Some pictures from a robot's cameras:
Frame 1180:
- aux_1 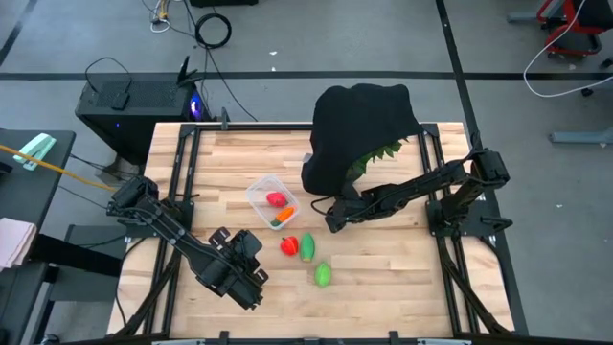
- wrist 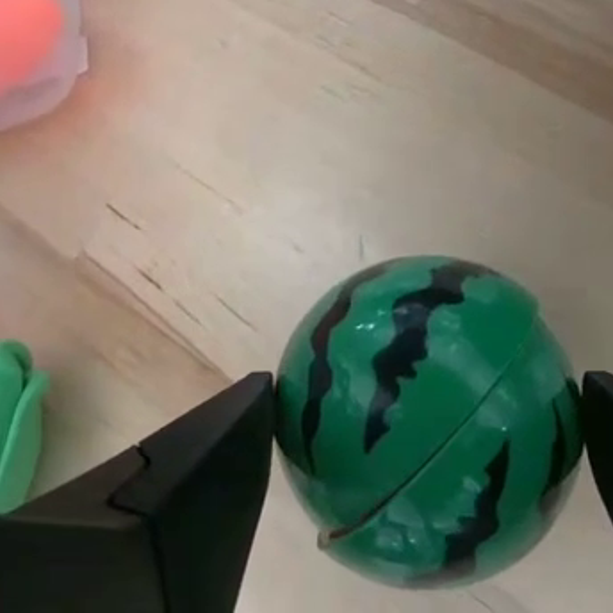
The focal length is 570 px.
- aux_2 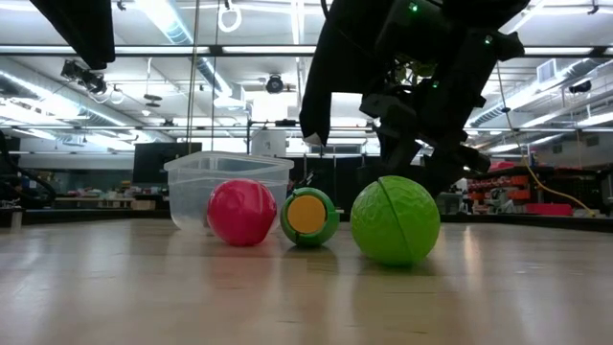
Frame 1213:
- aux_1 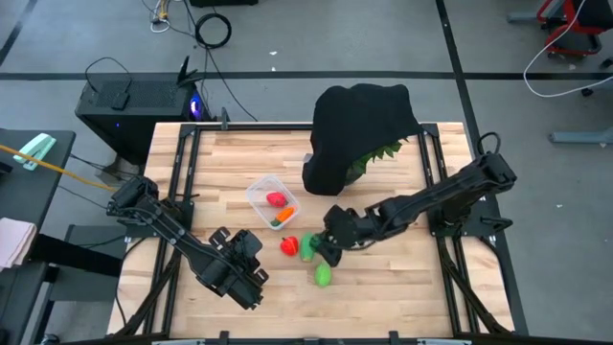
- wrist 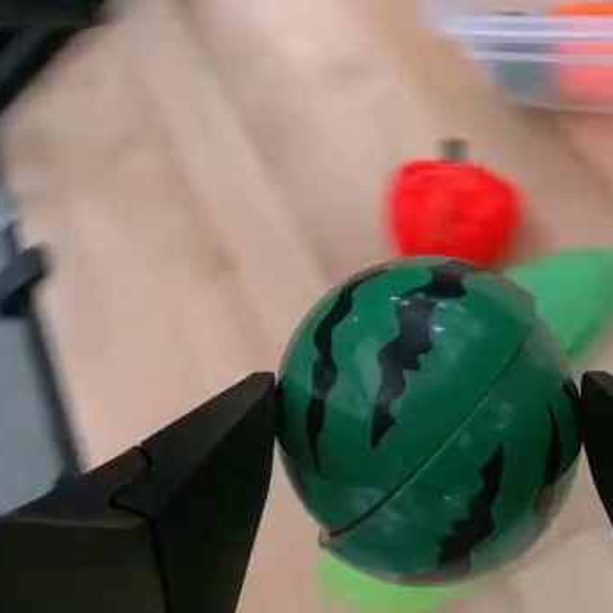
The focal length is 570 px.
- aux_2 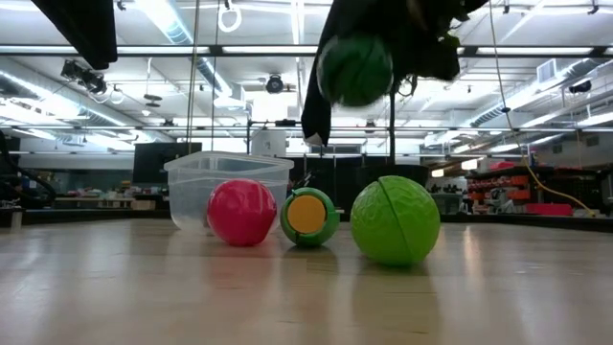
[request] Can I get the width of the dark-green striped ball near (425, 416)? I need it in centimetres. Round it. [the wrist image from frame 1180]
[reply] I'd say 5 cm.
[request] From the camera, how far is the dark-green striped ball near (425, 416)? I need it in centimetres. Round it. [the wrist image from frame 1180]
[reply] Maybe 9 cm.
